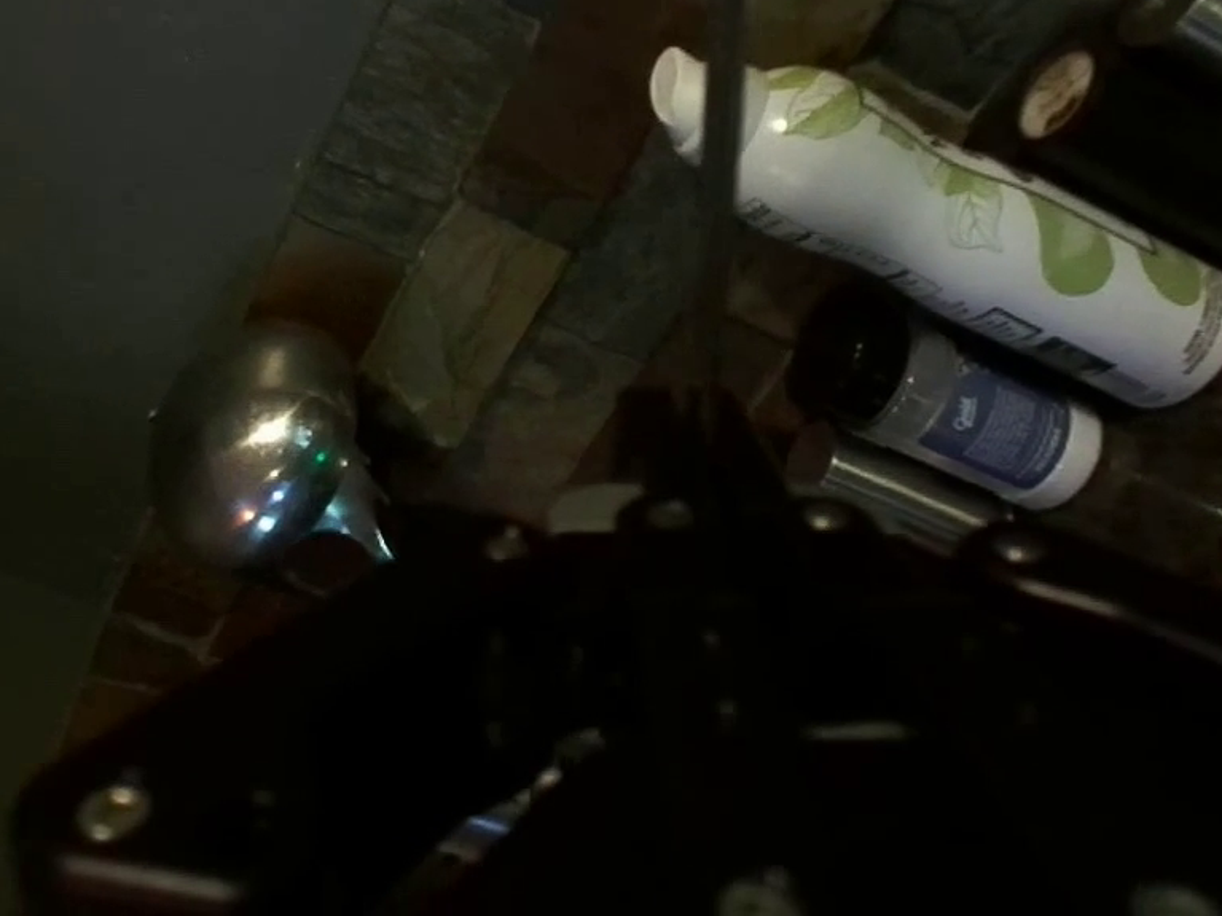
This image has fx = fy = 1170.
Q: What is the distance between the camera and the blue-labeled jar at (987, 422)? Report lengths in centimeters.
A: 40.0 centimeters
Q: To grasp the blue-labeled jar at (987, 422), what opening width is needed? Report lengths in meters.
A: 0.041 meters
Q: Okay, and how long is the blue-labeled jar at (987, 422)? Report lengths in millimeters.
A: 110 millimeters
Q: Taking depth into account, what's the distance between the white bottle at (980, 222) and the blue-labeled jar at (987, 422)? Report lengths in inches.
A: 3.2 inches
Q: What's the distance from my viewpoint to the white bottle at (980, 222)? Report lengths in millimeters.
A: 355 millimeters
